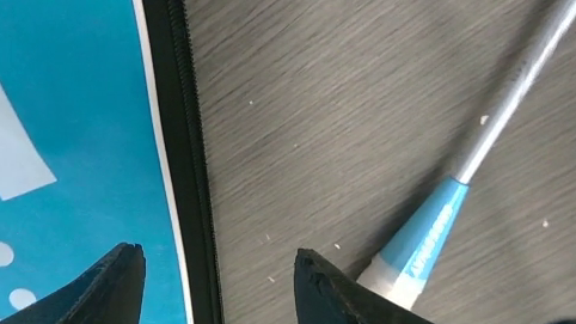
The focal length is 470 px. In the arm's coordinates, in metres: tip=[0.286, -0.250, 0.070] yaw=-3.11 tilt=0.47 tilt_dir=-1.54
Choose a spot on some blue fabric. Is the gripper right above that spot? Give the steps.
Blue fabric: at (13, 216)
Going straight down, the gripper lands at: (218, 189)
Offset right in the picture: about -0.081 m
Offset up in the picture: about -0.005 m
Picture right, in the arm's axes = (cos(yaw), sin(yaw)) = (cos(-3.11), sin(-3.11)) = (-1.000, -0.032)
Picture up, in the arm's axes = (-sin(yaw), cos(yaw)) = (0.032, -1.000)
Move = offset right * picture right + offset up * picture up = -0.081 * (-1.000, -0.032) + (-0.005) * (0.032, -1.000) = (0.081, 0.008) m
Target = tip + move = (0.286, -0.250) + (0.081, 0.008) = (0.367, -0.242) m
Distance to move = sqrt(0.081^2 + 0.008^2) = 0.081 m
Lined up (within 0.02 m)? 0.081 >= 0.02, so no
